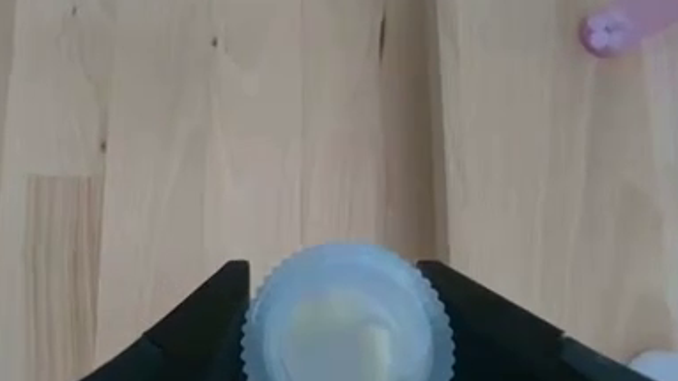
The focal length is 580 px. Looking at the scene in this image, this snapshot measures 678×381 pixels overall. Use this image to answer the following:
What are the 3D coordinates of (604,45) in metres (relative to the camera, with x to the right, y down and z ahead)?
(0.120, -0.067, 0.280)

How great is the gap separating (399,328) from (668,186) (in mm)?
247

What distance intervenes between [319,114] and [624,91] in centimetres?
14.4

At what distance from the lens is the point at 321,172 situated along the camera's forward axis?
288 mm

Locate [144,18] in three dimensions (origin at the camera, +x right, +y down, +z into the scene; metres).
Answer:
(-0.097, -0.085, 0.277)

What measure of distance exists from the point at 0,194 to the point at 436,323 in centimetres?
23.3

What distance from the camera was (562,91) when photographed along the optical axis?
0.279 meters

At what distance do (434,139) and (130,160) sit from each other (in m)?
0.142

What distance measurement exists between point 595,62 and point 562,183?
0.205 ft

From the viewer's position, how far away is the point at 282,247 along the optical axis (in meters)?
0.277

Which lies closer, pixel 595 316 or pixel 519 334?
pixel 519 334

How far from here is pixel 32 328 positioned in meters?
0.241

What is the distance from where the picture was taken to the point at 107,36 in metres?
0.271

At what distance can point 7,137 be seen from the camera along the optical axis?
252 millimetres

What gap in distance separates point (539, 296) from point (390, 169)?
0.091 m

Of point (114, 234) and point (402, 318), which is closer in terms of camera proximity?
point (402, 318)

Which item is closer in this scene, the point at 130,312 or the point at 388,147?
the point at 130,312

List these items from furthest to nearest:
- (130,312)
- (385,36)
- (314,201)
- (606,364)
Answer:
(385,36) → (314,201) → (130,312) → (606,364)

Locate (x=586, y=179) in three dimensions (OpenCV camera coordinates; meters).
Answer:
(0.110, -0.005, 0.274)

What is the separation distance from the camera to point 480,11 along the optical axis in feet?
0.904

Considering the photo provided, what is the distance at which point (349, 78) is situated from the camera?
0.985 feet

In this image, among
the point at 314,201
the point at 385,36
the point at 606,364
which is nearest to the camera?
the point at 606,364

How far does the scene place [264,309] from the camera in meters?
0.084
